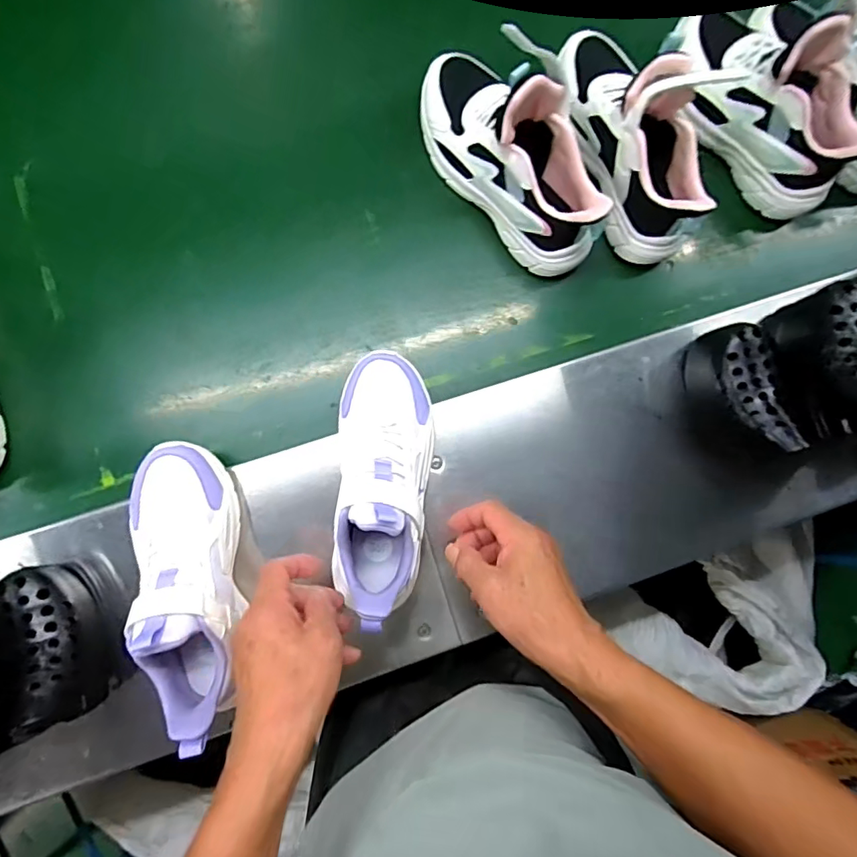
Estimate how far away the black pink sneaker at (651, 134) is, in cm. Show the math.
Opposite edges: (656, 56), (656, 264)
Actual size across the line of sight ≈ 20.8 cm
Apparent size = 264 − 56 = 208 px
Focal length ≈ 530 px
Depth = focal length × actual size / apparent size = 530 × 20.8 / 208 = 53.0 cm
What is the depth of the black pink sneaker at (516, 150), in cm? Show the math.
Opposite edges: (434, 59), (596, 238)
Actual size across the line of sight ≈ 23.4 cm
Apparent size = √((596 − 434)² + (238 − 59)²) = 241 px
Depth = focal length × actual size / apparent size = 530 × 23.4 / 241 = 51.5 cm
